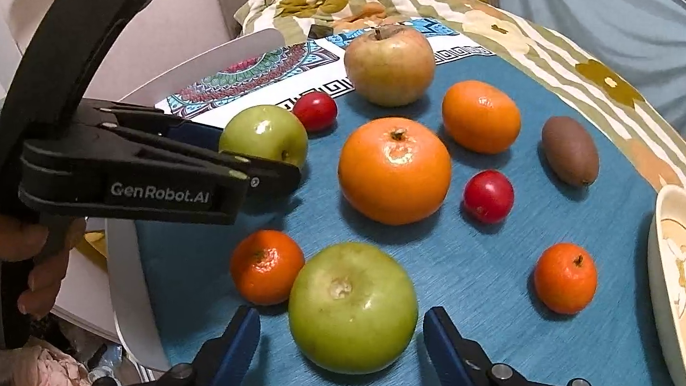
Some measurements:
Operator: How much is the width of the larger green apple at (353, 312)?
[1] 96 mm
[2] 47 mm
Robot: [2]
